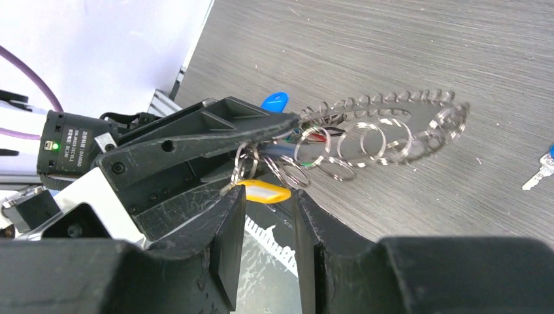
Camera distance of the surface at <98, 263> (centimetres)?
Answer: The depth of the surface at <98, 263> is 3.3cm.
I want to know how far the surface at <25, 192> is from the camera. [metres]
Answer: Along the camera's viewing axis, the surface at <25, 192> is 0.165m out.
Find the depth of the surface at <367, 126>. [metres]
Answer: The surface at <367, 126> lies at roughly 0.134m from the camera.
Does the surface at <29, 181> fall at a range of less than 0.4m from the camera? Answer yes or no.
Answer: No.
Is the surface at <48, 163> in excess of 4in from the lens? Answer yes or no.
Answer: Yes.
